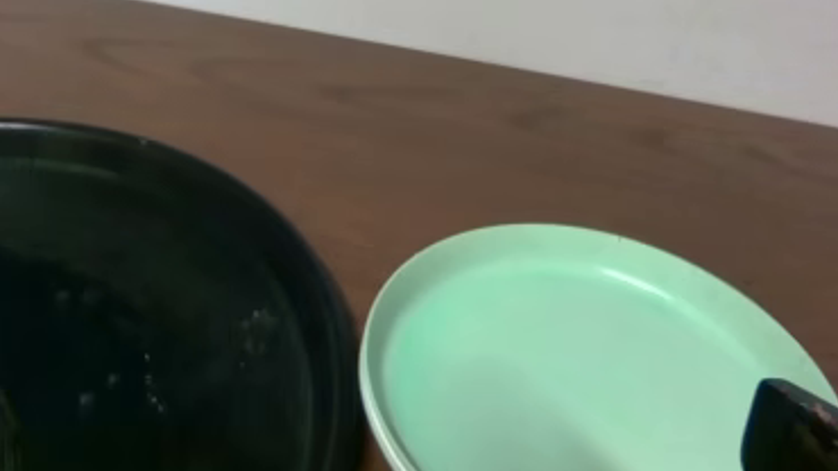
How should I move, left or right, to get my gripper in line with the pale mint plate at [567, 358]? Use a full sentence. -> To grasp the pale mint plate at [567, 358], the jaws have to slide right.
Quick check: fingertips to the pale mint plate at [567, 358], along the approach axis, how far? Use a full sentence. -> Looking down the gripper's axis, the fingertips are behind the pale mint plate at [567, 358] by 189 millimetres.
